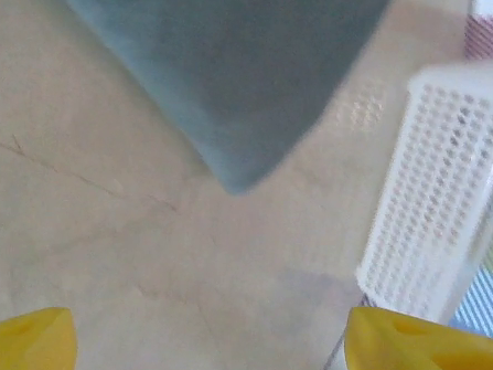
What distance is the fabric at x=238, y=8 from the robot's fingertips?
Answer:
roughly 4.6 in
